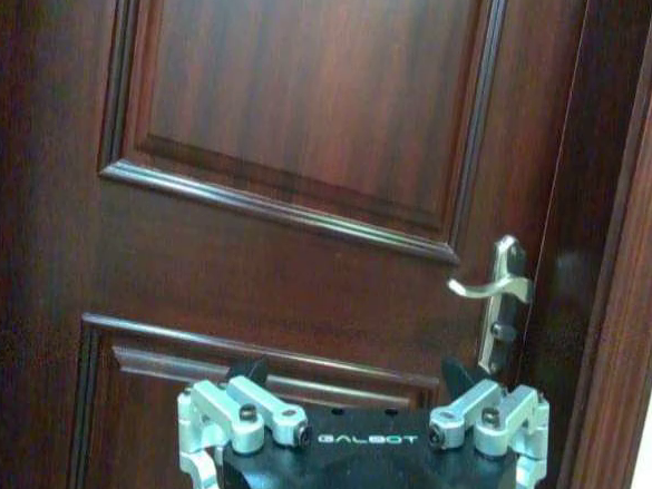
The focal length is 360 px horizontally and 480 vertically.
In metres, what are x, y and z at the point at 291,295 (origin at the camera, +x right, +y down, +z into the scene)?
(-0.042, 0.049, 0.463)

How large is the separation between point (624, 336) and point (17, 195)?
0.689 meters

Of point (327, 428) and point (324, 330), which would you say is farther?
point (324, 330)

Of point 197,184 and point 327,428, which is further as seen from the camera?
point 197,184

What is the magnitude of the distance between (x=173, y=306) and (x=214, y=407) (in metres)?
0.329

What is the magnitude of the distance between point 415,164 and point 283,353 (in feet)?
0.819

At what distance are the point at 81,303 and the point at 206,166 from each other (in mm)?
189

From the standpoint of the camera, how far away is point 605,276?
0.401 m

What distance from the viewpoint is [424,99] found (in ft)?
1.516

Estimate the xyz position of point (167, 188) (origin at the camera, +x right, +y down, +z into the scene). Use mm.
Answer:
(-185, -49, 435)

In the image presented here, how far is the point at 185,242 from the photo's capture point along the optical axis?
1.452ft

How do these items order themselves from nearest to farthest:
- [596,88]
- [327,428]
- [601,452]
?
[327,428] < [601,452] < [596,88]

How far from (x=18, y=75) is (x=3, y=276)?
0.168 meters

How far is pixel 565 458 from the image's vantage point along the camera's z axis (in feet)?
1.374

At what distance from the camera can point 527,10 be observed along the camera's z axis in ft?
1.532

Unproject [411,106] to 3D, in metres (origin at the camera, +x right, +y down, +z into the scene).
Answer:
(0.111, -0.132, 0.461)

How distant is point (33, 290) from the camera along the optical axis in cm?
42.8

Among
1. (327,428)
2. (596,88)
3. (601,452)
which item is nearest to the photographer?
(327,428)

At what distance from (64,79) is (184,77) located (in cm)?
12.7

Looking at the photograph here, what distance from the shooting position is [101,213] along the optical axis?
0.429m

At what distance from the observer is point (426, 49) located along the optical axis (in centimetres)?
45.7

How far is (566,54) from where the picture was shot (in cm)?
47.8

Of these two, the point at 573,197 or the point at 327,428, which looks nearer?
the point at 327,428
